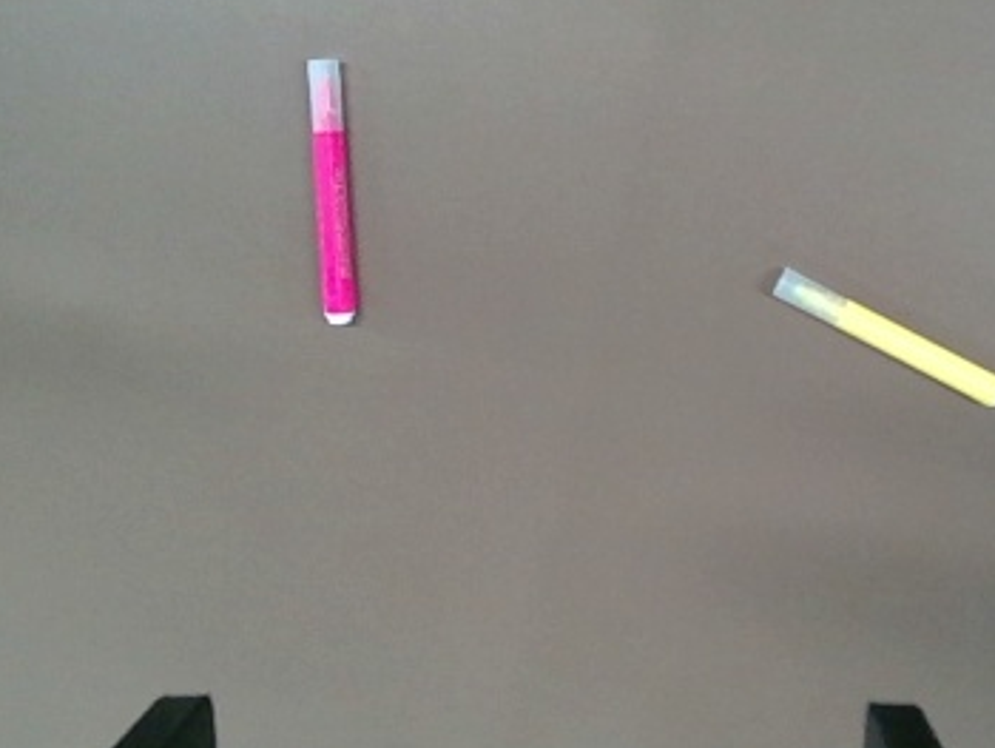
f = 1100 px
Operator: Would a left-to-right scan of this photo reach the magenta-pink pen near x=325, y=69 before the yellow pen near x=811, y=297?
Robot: yes
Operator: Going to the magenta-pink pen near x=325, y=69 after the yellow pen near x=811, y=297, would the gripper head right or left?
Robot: left
